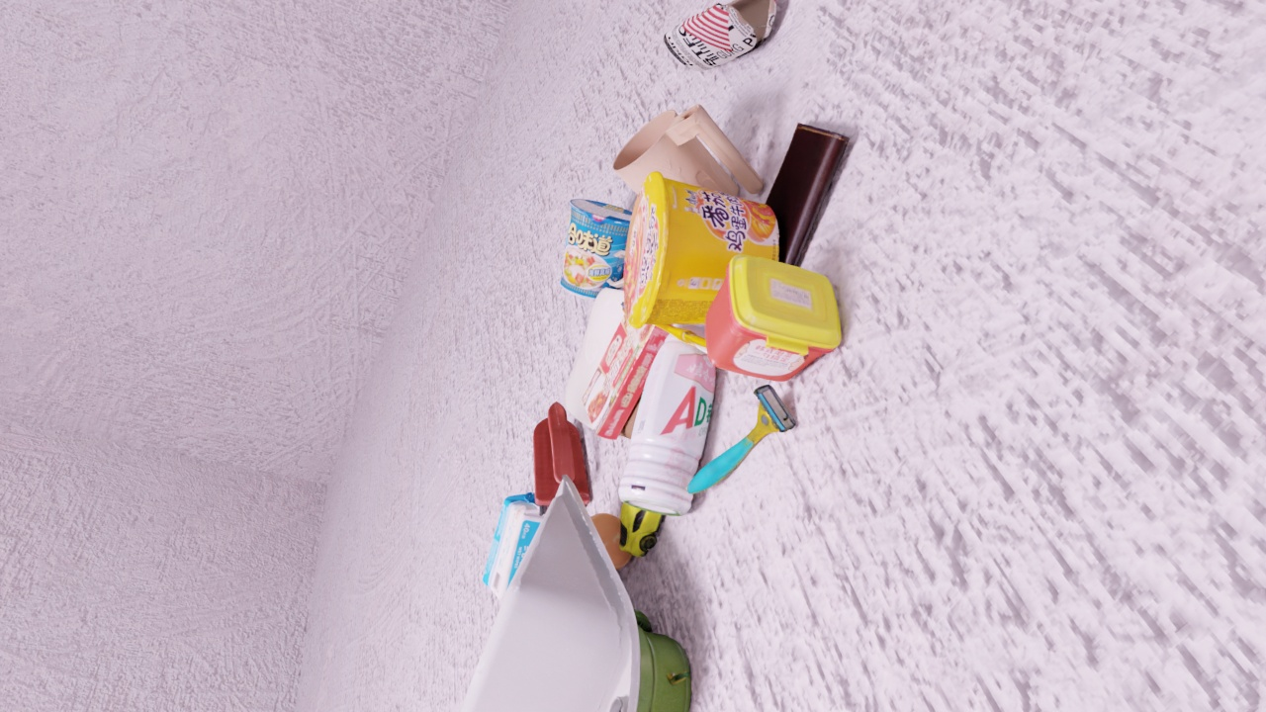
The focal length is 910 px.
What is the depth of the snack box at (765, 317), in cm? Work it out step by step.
Edge pixels: (705, 318), (840, 317)
Real size across the line of sight: about 10.6 cm
Size in pixels = sqrt((840 - 705)^2 + (318 - 317)^2) = 135 px
Distance from the camera = focal length * real size / size in pixels = 910 * 10.6 / 135 = 71.5 cm
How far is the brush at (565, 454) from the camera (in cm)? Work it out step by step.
Edge pixels: (555, 402), (586, 503)
Real size across the line of sight: about 12.8 cm
Size in pixels = sqrt((586 - 555)^2 + (503 - 402)^2) = 106 px
Distance from the camera = focal length * real size / size in pixels = 910 * 12.8 / 106 = 109.9 cm
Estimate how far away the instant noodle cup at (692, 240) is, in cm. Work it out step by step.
Edge pixels: (659, 172), (659, 326)
Real size across the line of sight: about 13.6 cm
Size in pixels = 326 - 172 = 154 px
Distance from the camera = focal length * real size / size in pixels = 910 * 13.6 / 154 = 80.4 cm
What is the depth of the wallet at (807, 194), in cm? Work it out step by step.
Edge pixels: (833, 132), (780, 261)
Real size across the line of sight: about 12.3 cm
Size in pixels = sqrt((833 - 780)^2 + (261 - 132)^2) = 139 px
Distance from the camera = focal length * real size / size in pixels = 910 * 12.3 / 139 = 80.5 cm
